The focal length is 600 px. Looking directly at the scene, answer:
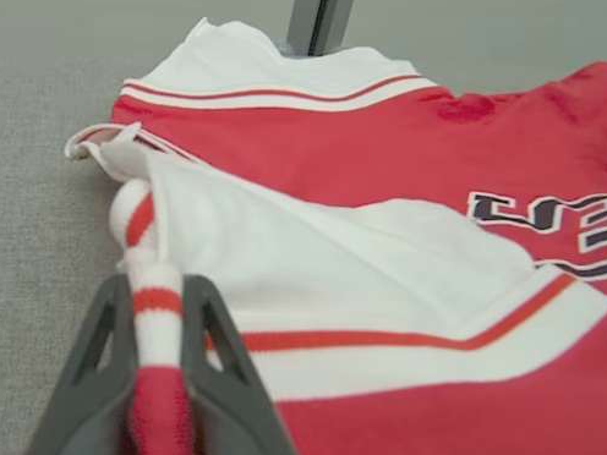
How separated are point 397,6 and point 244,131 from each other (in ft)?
1.661

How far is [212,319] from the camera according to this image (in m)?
0.092

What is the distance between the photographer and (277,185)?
242 mm

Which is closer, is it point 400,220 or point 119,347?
point 119,347

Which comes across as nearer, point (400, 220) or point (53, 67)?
point (400, 220)

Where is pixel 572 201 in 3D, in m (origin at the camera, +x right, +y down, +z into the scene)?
(0.103, -0.010, 0.261)

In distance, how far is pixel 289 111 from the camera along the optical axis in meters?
0.284

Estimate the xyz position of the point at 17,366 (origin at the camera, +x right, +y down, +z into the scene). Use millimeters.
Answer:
(-78, 39, 153)

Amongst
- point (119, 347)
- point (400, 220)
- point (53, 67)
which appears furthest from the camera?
point (53, 67)

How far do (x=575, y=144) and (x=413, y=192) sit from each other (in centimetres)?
9.2

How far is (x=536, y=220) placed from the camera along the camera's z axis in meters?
0.247

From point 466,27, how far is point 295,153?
561 millimetres

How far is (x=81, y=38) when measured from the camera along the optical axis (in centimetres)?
63.3

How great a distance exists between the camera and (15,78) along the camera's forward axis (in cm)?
29.1

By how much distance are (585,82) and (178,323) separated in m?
0.291

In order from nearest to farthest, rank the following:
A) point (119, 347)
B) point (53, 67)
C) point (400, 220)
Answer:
point (119, 347) → point (400, 220) → point (53, 67)

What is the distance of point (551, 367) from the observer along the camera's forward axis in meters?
0.180

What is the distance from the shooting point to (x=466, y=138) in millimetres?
289

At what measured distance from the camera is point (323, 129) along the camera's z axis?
278 millimetres

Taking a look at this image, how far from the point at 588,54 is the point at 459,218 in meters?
0.679

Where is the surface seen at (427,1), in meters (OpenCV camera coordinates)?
(0.134, -0.250, 0.716)

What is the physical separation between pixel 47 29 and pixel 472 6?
1.564 feet
